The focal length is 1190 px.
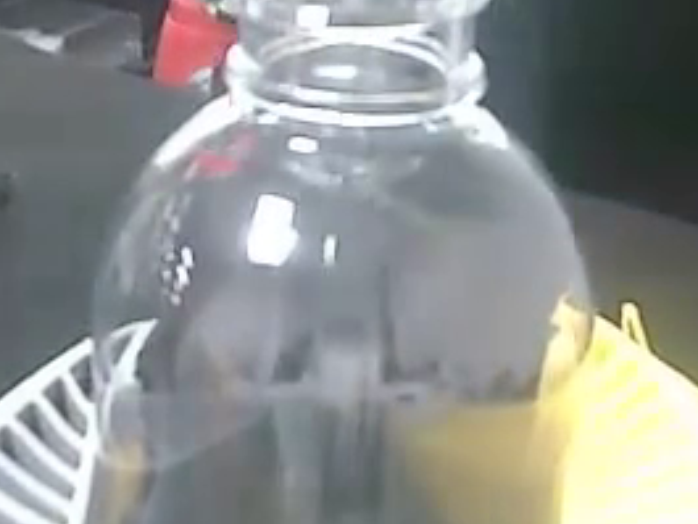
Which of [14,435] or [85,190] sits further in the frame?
[85,190]

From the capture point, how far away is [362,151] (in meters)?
0.092

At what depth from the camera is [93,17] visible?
2.045m

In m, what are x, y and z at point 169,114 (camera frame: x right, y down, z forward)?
(-0.075, -0.062, 0.496)

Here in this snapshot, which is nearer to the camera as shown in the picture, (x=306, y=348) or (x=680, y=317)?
(x=306, y=348)

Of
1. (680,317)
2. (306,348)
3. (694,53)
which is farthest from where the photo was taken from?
(694,53)

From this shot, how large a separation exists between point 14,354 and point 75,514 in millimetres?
272

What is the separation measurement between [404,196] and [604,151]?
589mm

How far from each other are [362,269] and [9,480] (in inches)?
1.35

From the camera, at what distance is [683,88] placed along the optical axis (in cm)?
63.4

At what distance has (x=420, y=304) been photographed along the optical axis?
90mm

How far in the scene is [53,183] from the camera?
0.443 metres

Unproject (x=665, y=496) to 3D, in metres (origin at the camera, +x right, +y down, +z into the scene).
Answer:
(0.025, 0.019, 0.100)

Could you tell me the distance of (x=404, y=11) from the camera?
9.1 centimetres

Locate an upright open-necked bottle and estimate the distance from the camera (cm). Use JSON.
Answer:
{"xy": [341, 180], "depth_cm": 9.1}

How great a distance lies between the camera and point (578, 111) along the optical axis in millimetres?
645

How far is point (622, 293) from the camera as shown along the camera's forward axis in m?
0.409
